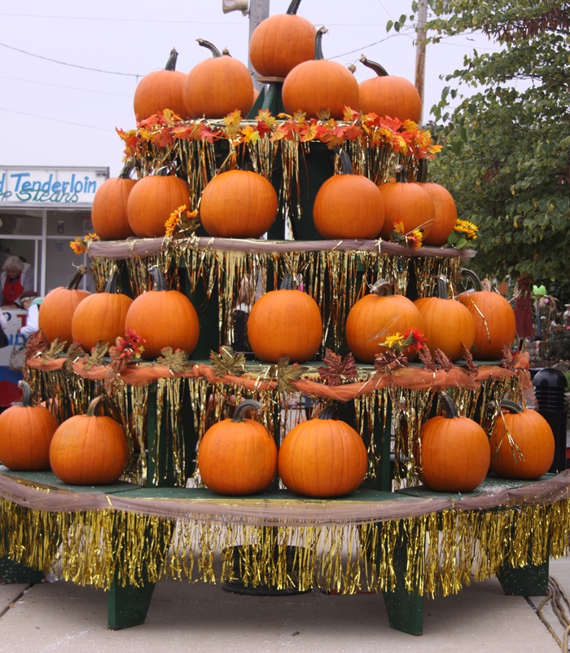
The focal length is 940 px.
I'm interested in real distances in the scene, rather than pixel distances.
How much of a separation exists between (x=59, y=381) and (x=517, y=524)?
2.74 metres

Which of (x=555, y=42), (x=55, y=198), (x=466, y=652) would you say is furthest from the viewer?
(x=55, y=198)

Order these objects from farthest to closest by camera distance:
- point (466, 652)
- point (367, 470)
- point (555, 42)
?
point (555, 42) → point (367, 470) → point (466, 652)

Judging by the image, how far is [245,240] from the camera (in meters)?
5.02

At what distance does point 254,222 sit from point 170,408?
1.11 m

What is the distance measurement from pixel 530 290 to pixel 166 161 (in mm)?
7326

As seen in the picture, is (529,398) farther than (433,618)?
Yes

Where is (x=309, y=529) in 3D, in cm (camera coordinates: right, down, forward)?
(12, 94, 435)

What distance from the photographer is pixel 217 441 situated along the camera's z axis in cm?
455

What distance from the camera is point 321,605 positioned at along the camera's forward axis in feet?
16.6

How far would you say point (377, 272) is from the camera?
518 cm

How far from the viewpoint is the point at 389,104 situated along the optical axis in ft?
19.0

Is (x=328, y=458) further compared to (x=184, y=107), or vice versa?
(x=184, y=107)

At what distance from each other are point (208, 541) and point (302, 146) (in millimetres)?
2336

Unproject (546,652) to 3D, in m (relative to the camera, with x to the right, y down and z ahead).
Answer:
(1.21, 1.50, 4.32)

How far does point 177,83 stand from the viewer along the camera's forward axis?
5.89m

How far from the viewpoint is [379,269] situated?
5156 mm

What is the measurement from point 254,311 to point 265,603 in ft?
5.21

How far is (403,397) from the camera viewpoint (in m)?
4.83

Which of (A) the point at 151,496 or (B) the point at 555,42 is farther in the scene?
(B) the point at 555,42

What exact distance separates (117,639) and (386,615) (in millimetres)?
1396

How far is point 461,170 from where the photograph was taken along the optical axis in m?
11.4

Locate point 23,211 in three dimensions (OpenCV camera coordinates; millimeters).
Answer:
(-4757, -2086, 17000)
